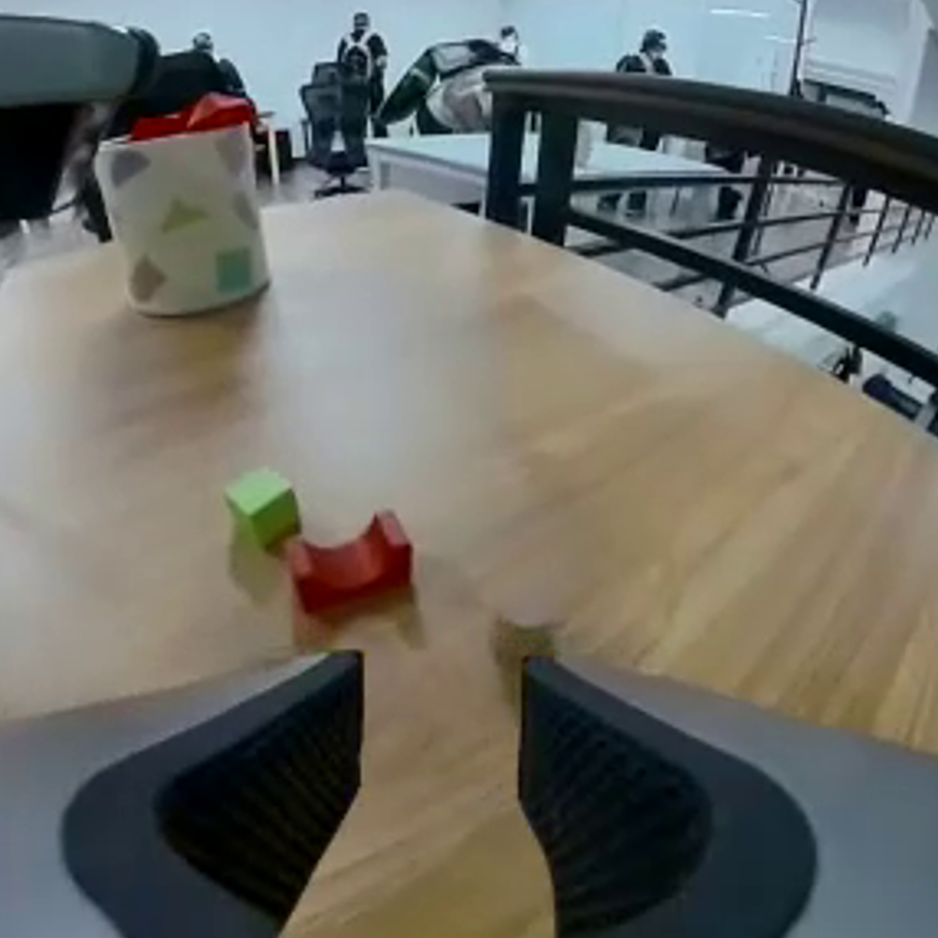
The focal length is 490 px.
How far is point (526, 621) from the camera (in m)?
0.242
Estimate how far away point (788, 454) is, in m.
0.351
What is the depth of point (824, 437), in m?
0.369
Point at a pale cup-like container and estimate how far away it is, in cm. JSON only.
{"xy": [188, 221], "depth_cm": 46.8}
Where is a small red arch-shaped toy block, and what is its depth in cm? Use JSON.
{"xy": [352, 562], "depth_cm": 25.3}
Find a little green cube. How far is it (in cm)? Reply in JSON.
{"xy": [264, 509], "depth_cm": 26.3}
